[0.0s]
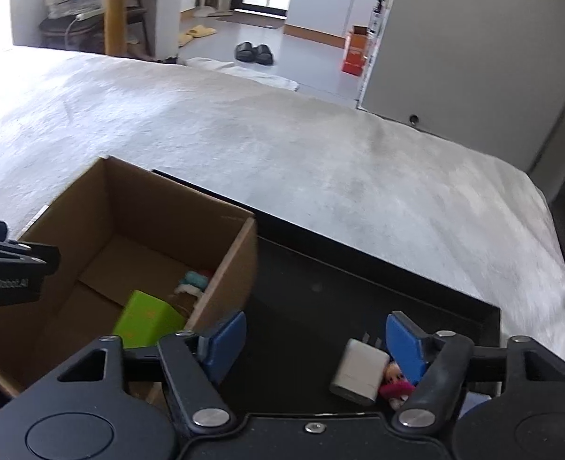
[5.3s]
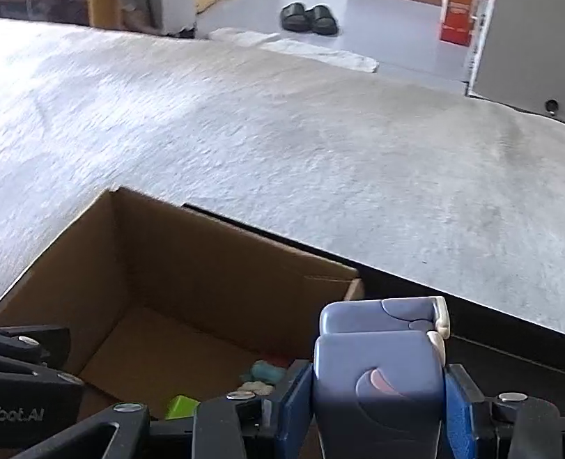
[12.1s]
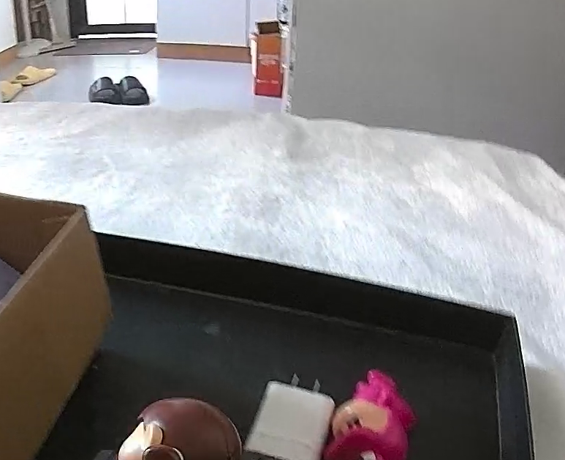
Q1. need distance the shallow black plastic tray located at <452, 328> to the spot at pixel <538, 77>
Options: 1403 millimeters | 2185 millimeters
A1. 1403 millimeters

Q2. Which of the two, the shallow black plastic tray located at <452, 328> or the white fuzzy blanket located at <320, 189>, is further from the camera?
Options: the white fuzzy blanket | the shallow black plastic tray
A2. the white fuzzy blanket

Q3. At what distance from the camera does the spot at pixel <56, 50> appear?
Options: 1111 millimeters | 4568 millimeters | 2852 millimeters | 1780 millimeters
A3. 2852 millimeters

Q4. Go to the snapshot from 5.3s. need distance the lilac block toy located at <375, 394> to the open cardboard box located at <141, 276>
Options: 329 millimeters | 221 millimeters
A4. 221 millimeters

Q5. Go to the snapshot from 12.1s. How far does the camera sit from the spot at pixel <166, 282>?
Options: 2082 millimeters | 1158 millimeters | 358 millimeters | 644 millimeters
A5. 358 millimeters

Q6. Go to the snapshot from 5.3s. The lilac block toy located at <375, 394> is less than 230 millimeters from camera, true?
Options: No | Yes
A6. Yes

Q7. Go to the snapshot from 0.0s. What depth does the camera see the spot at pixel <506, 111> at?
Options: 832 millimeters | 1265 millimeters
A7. 1265 millimeters

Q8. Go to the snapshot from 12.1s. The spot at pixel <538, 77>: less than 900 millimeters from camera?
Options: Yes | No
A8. No

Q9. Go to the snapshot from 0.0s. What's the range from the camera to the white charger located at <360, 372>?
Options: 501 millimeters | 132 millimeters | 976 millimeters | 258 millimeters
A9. 258 millimeters

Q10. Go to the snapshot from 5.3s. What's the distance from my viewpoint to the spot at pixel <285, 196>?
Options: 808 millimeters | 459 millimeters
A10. 459 millimeters

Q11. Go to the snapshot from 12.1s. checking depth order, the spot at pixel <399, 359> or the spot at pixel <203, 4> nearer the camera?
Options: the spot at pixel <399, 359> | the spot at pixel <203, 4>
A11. the spot at pixel <399, 359>

